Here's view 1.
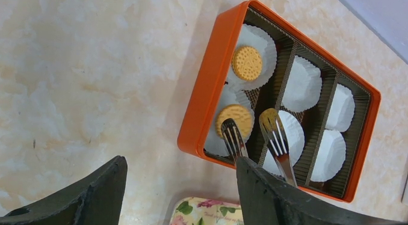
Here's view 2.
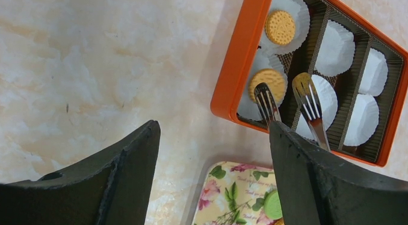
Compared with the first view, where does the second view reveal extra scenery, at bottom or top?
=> Bottom
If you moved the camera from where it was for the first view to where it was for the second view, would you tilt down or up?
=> Down
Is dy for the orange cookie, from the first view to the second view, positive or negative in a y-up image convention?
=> Positive
